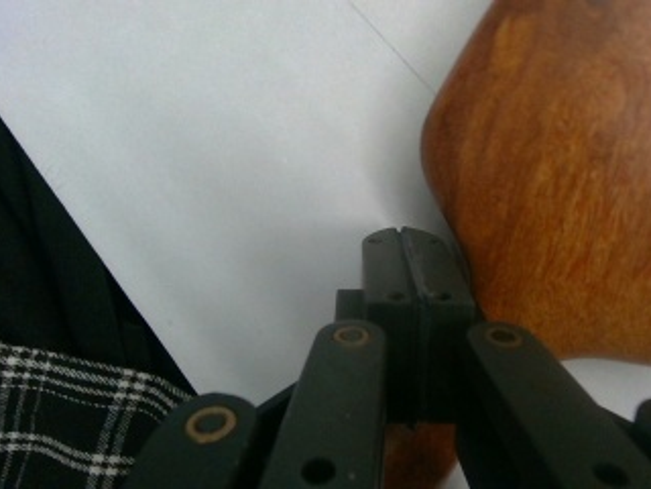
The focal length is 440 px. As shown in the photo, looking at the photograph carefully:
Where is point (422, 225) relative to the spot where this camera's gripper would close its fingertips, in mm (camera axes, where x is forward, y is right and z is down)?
(9, 9, -14)

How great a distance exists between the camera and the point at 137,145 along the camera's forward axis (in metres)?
0.143

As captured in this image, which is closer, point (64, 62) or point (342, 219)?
point (342, 219)

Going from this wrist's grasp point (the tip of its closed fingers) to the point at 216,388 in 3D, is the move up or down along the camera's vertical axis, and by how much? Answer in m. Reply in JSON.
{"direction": "down", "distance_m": 0.034}

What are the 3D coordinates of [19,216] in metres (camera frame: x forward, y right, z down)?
(0.169, -0.112, -0.010)

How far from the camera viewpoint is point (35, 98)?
15.3cm

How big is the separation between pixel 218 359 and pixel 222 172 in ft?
0.184

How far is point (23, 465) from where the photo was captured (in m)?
0.168

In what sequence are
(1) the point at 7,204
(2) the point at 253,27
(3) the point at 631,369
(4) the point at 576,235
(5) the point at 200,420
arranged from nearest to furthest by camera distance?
(5) the point at 200,420 → (4) the point at 576,235 → (3) the point at 631,369 → (2) the point at 253,27 → (1) the point at 7,204

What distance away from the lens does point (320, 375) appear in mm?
63

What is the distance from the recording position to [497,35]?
0.083 m

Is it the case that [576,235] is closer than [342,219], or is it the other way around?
[576,235]

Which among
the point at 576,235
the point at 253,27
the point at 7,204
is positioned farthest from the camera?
the point at 7,204

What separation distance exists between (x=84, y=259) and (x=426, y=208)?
126 mm

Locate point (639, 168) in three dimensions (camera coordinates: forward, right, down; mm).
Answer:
(73, 55, -13)

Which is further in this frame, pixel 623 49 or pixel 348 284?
pixel 348 284

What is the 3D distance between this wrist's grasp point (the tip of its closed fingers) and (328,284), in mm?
23

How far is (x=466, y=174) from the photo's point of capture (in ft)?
0.290

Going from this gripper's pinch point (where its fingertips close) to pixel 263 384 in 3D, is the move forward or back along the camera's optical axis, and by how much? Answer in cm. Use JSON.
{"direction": "forward", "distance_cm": 1.9}

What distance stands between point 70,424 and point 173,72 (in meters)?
0.132

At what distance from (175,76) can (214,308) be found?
7.3 centimetres

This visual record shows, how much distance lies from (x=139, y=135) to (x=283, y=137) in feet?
0.157

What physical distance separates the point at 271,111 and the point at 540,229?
0.278ft

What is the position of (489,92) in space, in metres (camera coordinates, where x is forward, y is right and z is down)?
(0.084, 0.032, -0.030)

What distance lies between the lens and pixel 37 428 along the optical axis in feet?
0.551

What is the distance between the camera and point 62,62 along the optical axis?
15.2 cm

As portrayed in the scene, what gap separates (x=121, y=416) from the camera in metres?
0.173
